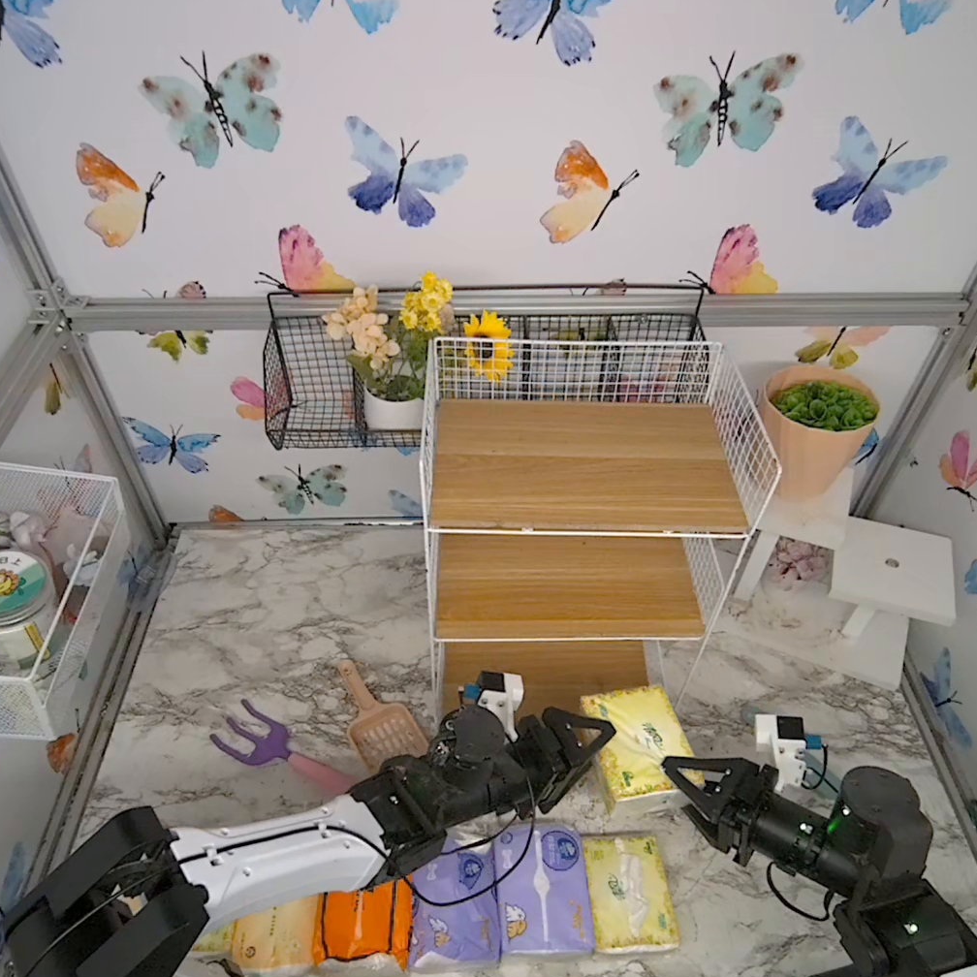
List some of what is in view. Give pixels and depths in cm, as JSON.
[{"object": "pink pot green plant", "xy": [816, 425], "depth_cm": 85.1}, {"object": "white small stand", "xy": [887, 578], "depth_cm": 95.4}]
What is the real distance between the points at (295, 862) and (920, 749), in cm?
85.7
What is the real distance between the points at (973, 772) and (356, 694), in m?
0.849
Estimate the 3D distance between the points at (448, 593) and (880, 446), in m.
0.765
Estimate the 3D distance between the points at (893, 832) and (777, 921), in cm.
34.0
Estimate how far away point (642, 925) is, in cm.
78.8
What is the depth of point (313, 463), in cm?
119.2
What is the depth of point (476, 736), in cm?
61.9
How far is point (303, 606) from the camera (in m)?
1.132
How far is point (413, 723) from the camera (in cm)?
97.9
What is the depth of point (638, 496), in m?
0.685
